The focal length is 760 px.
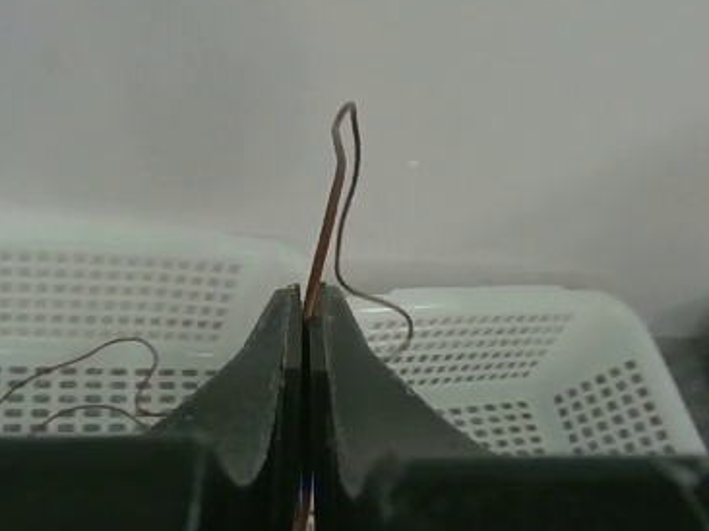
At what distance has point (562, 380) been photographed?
60.8 centimetres

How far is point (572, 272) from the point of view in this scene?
586mm

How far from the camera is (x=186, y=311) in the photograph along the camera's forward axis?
494mm

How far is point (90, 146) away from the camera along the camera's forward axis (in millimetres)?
375

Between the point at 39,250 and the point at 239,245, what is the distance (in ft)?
0.382

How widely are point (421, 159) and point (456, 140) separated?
0.023 m

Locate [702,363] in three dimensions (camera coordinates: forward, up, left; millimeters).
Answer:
(721, -89, -320)

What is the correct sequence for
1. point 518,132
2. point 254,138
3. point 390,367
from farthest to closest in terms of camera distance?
point 390,367, point 518,132, point 254,138

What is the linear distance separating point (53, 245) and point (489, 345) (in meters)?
0.309

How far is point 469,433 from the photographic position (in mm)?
583

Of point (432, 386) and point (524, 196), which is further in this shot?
point (432, 386)

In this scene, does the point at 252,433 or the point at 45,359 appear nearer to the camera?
the point at 252,433

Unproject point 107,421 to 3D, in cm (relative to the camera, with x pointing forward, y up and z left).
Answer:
(48.3, -9.9, 15.8)

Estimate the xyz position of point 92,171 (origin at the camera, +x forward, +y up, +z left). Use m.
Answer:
(0.393, 0.050, 0.139)

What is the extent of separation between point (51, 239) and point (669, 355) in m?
0.552

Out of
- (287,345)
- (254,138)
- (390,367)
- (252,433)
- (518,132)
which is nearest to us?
(252,433)

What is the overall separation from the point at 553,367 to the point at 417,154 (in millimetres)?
260

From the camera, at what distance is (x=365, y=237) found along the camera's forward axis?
1.621 feet

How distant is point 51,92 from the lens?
1.108 ft

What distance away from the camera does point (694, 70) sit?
395 millimetres

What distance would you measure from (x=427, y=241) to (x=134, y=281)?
19.2 cm

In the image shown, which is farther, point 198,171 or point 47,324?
point 47,324

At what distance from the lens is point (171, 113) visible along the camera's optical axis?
0.364 meters
